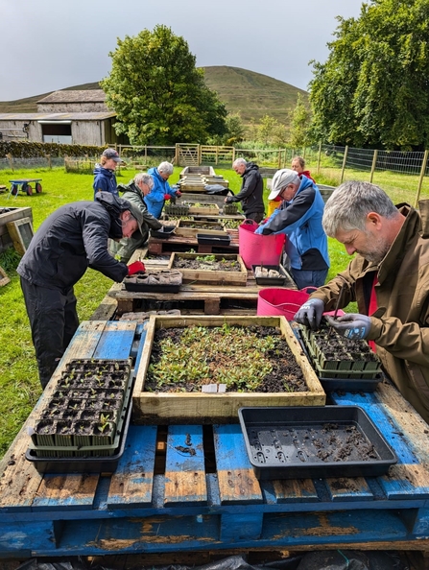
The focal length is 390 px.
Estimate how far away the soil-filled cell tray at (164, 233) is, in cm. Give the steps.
Endpoints: (150, 232), (174, 232)
Actual size ~ 33.0 cm
Size in the image = 174 - 150 = 24 px
Distance = focal length * actual size / size in the image = 390 * 33.0 / 24 = 536.2 cm
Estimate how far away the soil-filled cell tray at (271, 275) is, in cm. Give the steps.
Endpoints: (254, 275), (286, 276)
Actual size ~ 34.1 cm
Size in the image = sqrt((286 - 254)**2 + (276 - 275)**2) = 32 px
Distance = focal length * actual size / size in the image = 390 * 34.1 / 32 = 415.6 cm
